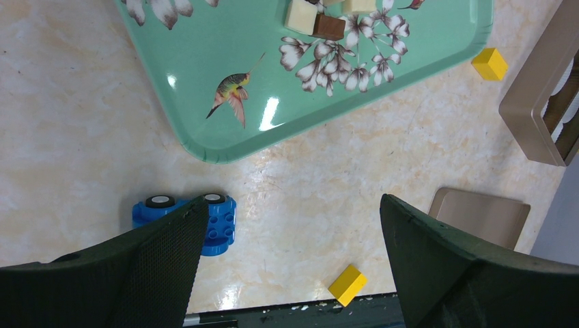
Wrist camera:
Left or right: which direction should I push the tray @ column 199, row 50 to widen its gap from the photo's centre line?
Answer: Left
If the tray @ column 199, row 50 were slid straight up to the top edge of the photo, would it still be in the right half?
Answer: No
